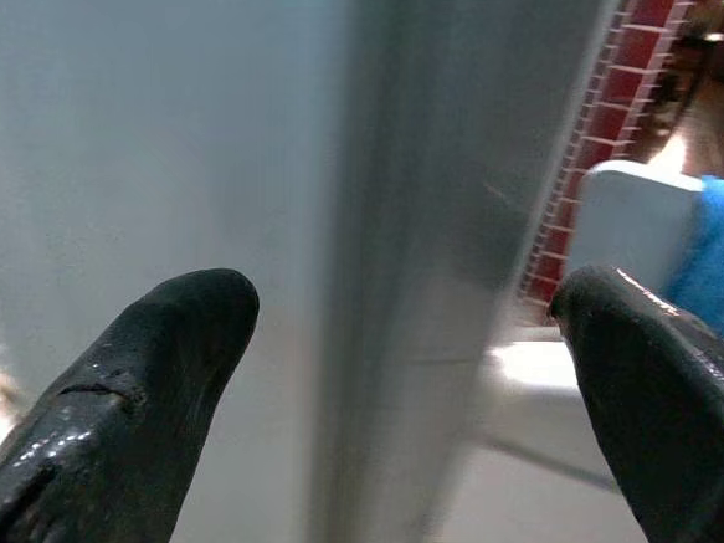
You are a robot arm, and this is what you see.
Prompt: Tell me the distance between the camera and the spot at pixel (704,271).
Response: 21.1 inches.

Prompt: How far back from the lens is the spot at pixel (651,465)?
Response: 2.8 inches.

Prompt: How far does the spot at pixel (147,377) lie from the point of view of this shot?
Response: 2.4 inches.

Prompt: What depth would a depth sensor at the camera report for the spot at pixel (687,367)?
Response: 2.5 inches.

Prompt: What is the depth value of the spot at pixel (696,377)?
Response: 2.5 inches.

